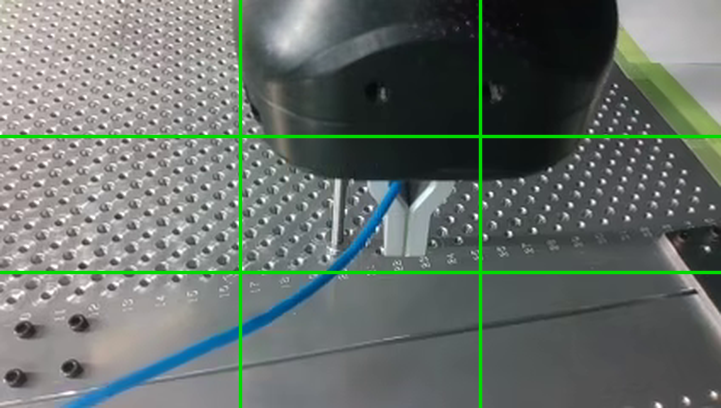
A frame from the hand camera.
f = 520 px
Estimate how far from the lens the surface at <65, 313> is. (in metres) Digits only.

0.325

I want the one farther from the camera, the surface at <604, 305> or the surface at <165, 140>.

surface at <165, 140>

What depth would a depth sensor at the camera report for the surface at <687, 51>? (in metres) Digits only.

0.576

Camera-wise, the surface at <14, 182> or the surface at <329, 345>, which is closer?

surface at <329, 345>

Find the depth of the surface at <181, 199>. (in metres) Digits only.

0.389

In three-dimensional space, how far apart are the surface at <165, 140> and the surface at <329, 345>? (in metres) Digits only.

0.228

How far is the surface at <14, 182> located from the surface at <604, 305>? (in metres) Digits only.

0.438

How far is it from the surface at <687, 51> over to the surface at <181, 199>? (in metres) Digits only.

0.559

